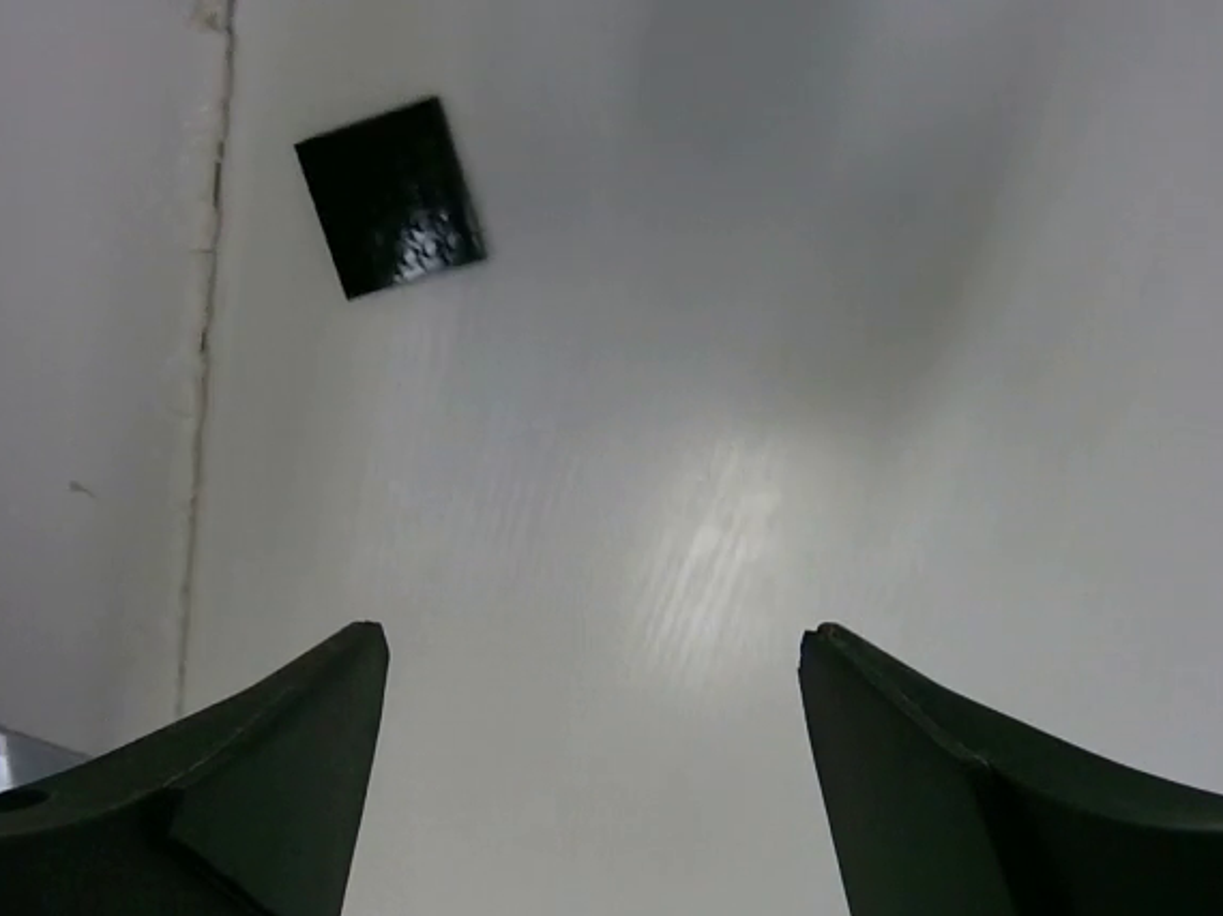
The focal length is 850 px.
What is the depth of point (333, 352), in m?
0.278
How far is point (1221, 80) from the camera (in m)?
0.214
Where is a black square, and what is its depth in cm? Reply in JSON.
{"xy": [387, 183], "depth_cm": 25.4}
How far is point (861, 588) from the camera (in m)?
0.276
